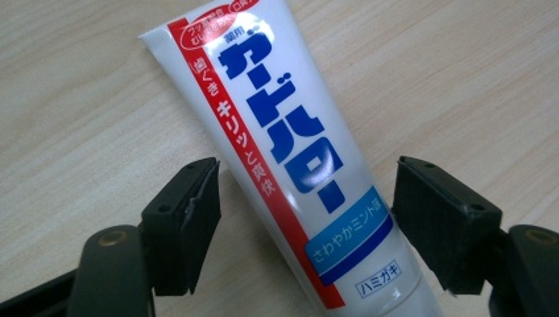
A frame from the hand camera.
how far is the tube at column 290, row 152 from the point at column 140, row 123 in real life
approximately 0.068 m
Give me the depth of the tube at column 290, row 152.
approximately 0.097 m
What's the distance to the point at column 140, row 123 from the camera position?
approximately 0.120 m
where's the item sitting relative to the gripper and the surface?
The toothpaste tube is lying on the light wood-grain surface, between the two black gripper fingers.
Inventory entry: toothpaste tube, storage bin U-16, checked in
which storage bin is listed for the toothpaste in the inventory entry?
The toothpaste is listed under storage bin U-16.
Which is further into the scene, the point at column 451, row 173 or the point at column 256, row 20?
the point at column 451, row 173
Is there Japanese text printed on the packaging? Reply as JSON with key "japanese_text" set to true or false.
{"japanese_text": true}
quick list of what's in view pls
Toothpaste tube, two black gripper fingers, wood-grain surface
